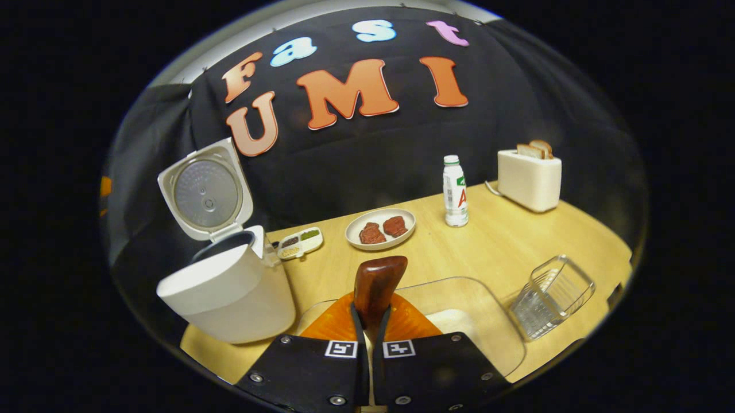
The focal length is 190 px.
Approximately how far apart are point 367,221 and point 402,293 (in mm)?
335

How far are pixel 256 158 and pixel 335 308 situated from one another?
0.84 m

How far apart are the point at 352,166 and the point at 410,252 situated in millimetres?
466

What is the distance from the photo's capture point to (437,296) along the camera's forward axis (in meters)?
0.26

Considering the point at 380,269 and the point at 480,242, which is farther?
the point at 480,242

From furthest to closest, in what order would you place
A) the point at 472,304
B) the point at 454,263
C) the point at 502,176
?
the point at 502,176
the point at 454,263
the point at 472,304

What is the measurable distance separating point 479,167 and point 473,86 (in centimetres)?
43.3

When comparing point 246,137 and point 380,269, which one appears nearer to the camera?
point 380,269

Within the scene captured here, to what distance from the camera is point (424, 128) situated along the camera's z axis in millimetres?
632

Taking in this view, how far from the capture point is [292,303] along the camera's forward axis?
266mm

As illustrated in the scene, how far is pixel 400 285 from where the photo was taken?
12.15 inches

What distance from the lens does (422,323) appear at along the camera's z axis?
8.4cm

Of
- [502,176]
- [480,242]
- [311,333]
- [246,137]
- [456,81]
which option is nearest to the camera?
[311,333]

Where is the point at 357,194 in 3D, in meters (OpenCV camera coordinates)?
(-0.045, -0.073, 0.766)

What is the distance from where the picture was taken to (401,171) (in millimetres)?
716

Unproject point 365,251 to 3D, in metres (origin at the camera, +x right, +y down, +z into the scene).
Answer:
(-0.007, 0.118, 0.451)

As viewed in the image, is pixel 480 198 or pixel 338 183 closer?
pixel 480 198

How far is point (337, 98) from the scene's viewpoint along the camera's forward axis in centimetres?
58.1

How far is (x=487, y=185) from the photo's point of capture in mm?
615

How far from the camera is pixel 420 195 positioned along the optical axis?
75.9 centimetres

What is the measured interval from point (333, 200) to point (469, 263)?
609 millimetres

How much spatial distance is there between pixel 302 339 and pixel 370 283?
0.165ft

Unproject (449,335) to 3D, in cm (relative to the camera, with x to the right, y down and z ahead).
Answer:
(4.0, 7.0, 6.3)
